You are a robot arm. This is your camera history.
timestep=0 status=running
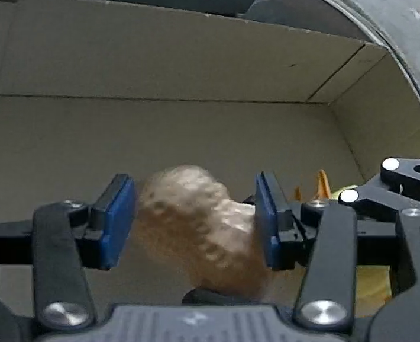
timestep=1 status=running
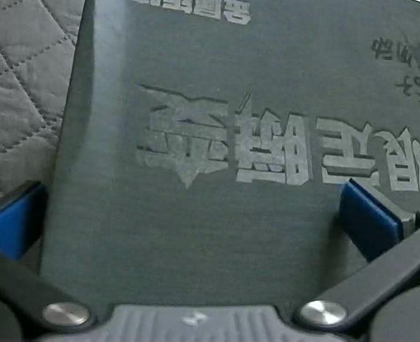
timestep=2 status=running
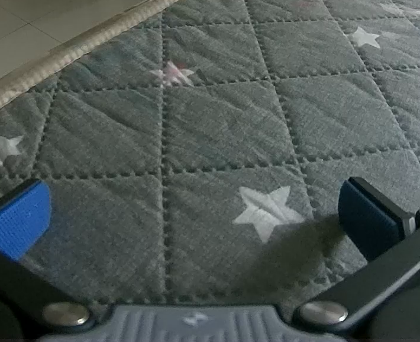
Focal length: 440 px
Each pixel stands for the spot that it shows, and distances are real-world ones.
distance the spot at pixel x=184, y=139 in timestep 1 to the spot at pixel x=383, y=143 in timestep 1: 3.4in
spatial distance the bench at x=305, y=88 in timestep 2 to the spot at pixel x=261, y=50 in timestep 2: 1.4in
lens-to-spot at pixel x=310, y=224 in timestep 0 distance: 4.3in
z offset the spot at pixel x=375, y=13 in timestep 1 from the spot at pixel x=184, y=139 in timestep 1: 1.5in
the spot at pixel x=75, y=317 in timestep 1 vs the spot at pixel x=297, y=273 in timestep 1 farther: the spot at pixel x=297, y=273 in timestep 1
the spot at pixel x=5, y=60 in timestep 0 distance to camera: 7.1in
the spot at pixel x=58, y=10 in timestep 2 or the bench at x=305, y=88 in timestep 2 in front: the bench at x=305, y=88 in timestep 2
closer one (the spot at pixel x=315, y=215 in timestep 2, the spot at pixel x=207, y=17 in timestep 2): the spot at pixel x=315, y=215 in timestep 2
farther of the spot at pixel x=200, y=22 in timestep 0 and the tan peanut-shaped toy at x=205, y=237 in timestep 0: the spot at pixel x=200, y=22 in timestep 0
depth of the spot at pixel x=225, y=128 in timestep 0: 10.6in
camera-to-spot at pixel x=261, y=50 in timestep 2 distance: 8.9in
